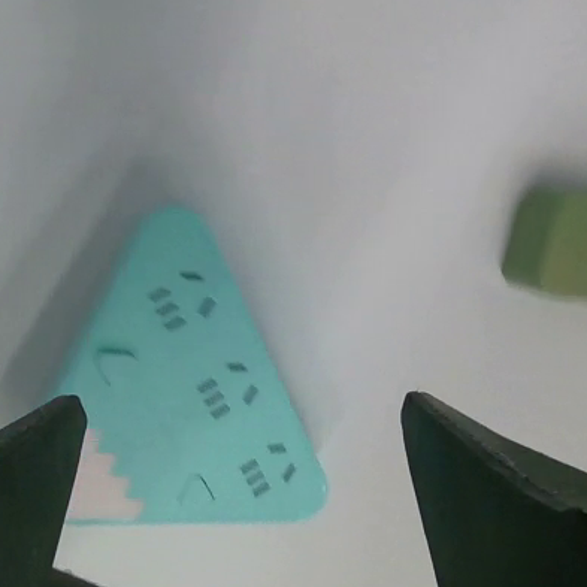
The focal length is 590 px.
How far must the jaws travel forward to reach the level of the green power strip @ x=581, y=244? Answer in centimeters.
10.0 centimeters

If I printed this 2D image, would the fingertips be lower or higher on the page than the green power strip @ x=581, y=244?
lower

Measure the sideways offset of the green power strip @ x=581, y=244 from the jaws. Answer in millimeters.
145 millimeters to the right

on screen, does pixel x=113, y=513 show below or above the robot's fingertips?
below

